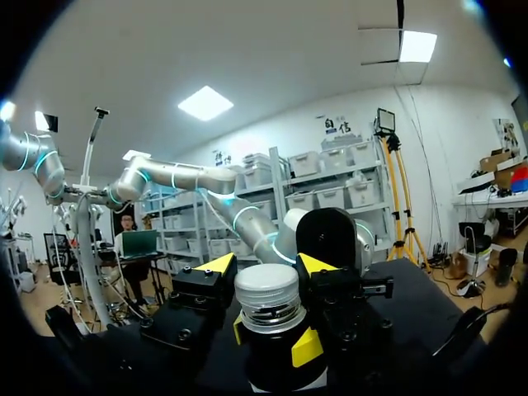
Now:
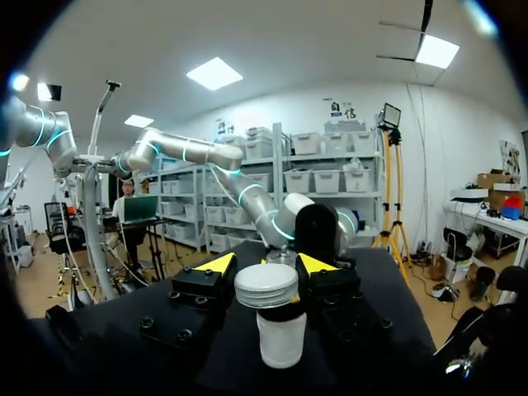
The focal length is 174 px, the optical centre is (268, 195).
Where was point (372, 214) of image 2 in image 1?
[382, 227]
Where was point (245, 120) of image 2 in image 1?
[241, 149]
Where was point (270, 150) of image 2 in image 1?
[269, 176]
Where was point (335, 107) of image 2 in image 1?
[329, 124]
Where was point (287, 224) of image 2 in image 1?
[289, 247]
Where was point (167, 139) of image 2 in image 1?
[154, 165]
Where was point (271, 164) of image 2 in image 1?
[271, 190]
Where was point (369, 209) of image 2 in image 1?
[378, 222]
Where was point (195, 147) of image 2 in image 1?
[184, 171]
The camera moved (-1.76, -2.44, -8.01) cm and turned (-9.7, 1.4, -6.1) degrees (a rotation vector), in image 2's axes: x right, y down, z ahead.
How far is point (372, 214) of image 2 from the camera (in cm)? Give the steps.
Same point in image 1: (382, 227)
Lens distortion: too large to triangulate
Depth by eye ≈ 192.6 cm
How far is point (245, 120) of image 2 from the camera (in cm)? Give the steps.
Same point in image 1: (241, 149)
Lens distortion: too large to triangulate
Depth by eye ≈ 271.9 cm
